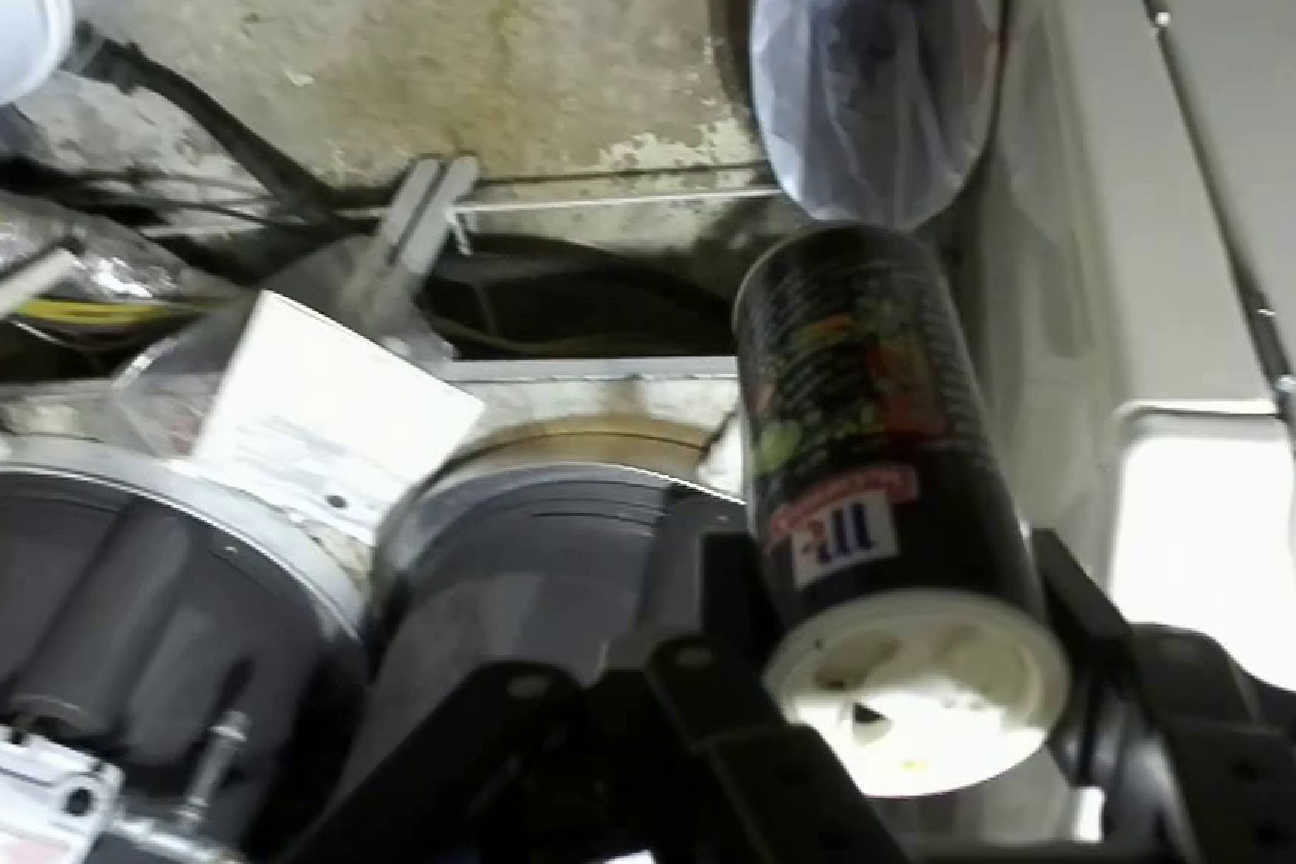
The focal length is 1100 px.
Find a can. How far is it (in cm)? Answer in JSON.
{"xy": [918, 668], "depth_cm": 13.9}
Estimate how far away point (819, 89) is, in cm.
102.2
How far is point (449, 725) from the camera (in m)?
0.112
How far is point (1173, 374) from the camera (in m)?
0.417
